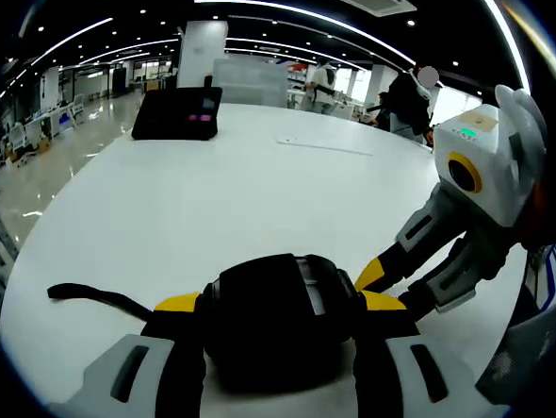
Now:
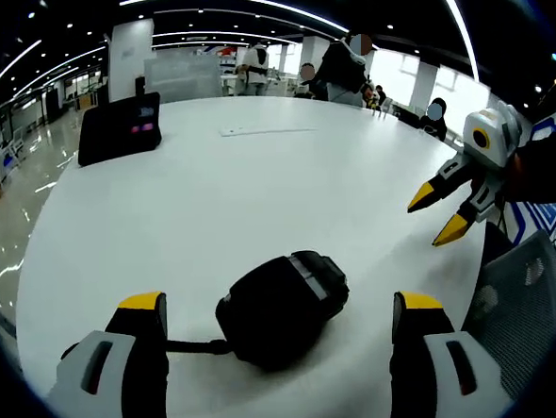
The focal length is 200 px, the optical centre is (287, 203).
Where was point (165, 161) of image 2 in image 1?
[214, 153]
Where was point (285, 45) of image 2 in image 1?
[354, 71]
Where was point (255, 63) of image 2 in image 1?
[324, 83]
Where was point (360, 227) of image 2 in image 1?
hidden
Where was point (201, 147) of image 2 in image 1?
[253, 148]
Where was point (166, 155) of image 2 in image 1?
[216, 148]
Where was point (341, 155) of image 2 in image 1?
[392, 184]
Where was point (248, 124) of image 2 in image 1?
[305, 137]
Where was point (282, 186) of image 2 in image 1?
[324, 201]
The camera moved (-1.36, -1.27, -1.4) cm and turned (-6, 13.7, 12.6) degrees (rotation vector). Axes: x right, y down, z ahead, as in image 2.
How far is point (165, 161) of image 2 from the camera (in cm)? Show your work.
Match in image 1: (214, 153)
Lens distortion: too large to triangulate
Depth by eye ≈ 33.4 cm
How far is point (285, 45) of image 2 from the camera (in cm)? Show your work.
Match in image 1: (354, 71)
Lens distortion: too large to triangulate
Depth by eye ≈ 526.7 cm
